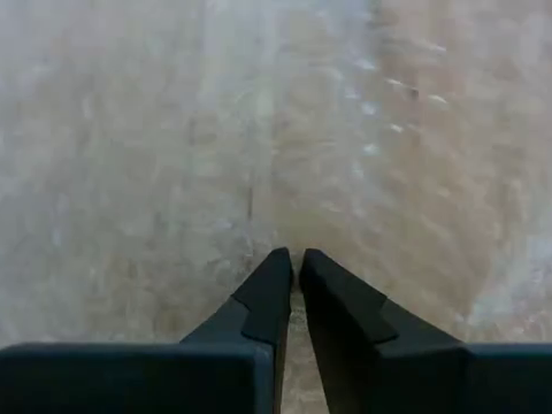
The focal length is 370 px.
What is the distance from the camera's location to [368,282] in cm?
10.5

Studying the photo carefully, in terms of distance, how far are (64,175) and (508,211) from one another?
0.432ft

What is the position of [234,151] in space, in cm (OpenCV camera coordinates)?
(-1.2, -1.7, 11.1)

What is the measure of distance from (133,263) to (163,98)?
50 mm

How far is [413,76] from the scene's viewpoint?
11.1cm

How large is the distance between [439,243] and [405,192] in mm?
18

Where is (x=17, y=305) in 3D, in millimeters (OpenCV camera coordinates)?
(-73, 28, 103)

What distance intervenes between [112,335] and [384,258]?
80 mm

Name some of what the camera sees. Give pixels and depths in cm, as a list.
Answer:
- bubble wrap (292, 235): 10.8 cm

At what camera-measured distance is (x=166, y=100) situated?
0.111m

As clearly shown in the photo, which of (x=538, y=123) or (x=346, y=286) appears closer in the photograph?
(x=346, y=286)

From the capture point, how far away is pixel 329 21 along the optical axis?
11.1cm

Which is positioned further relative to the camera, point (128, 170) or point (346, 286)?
point (128, 170)

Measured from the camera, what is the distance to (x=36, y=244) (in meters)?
0.106

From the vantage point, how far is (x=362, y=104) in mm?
111

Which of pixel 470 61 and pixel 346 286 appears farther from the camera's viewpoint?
pixel 470 61

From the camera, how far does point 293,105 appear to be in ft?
0.366

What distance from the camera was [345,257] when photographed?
0.106 metres
